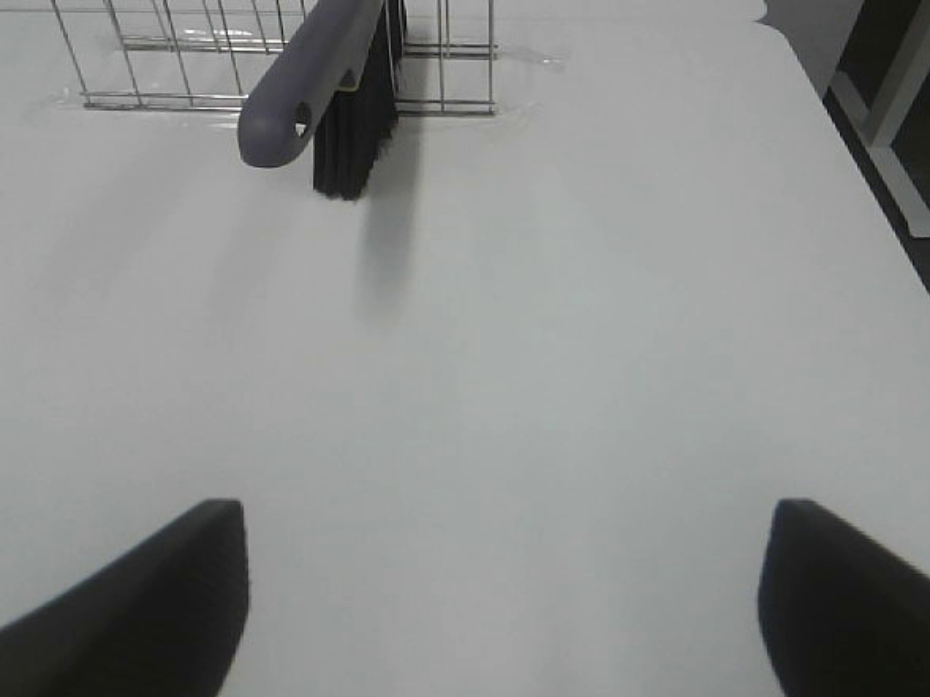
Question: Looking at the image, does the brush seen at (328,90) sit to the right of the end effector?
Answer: No

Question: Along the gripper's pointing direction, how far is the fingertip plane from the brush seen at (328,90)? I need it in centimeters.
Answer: I'd say 30.9 centimeters.

